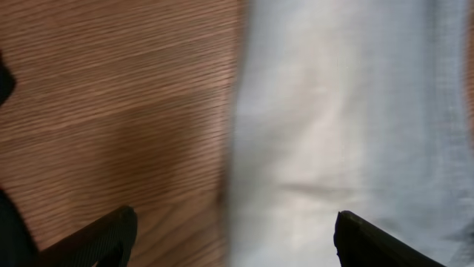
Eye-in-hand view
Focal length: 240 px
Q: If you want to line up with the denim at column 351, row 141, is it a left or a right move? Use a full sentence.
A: In the photo, the denim at column 351, row 141 is found to the right of the gripper.
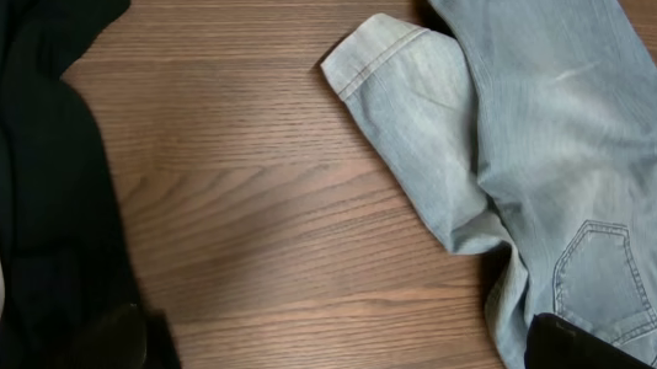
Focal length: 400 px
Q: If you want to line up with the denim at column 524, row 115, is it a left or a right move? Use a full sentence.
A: In the photo, the denim at column 524, row 115 is found to the right of the gripper.
